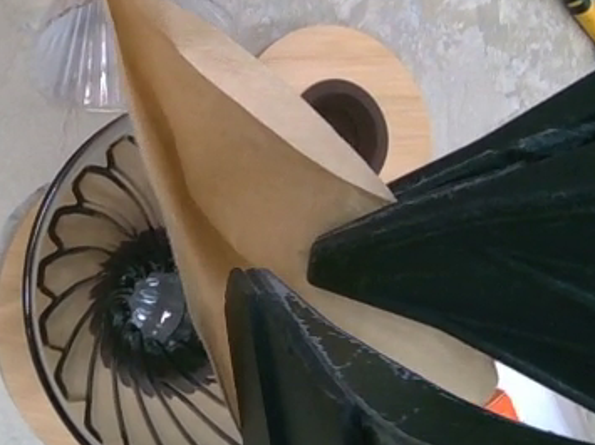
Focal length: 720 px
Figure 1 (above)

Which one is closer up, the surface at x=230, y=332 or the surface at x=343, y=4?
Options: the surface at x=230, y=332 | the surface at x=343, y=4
the surface at x=230, y=332
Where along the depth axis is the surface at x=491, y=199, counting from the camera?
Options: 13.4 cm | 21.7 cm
13.4 cm
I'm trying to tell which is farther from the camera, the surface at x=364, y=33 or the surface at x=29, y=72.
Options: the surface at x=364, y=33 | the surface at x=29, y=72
the surface at x=364, y=33
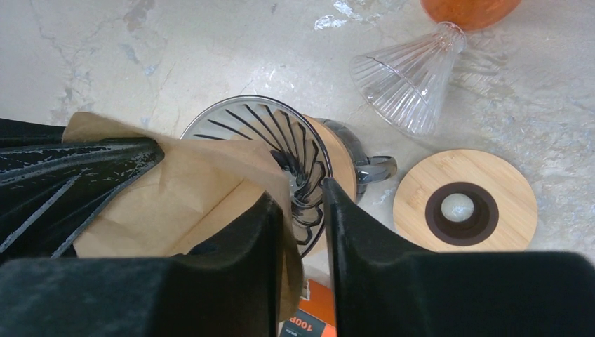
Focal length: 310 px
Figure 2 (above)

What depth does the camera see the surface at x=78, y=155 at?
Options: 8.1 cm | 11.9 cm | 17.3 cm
11.9 cm
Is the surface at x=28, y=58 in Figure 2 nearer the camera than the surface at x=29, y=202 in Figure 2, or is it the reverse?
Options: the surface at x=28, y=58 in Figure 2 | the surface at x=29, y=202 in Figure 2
the surface at x=29, y=202 in Figure 2
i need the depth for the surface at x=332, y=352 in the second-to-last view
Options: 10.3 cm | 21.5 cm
10.3 cm
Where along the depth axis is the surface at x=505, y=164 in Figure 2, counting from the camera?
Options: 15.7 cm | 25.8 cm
25.8 cm
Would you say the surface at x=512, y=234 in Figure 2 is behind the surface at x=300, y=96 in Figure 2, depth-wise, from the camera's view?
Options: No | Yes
No
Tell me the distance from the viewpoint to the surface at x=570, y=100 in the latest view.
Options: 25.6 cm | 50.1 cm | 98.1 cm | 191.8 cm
25.6 cm
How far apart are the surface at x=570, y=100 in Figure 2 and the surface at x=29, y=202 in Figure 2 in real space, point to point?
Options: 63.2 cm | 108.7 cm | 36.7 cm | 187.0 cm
36.7 cm
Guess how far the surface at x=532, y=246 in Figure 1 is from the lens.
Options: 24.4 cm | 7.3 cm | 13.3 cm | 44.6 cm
13.3 cm
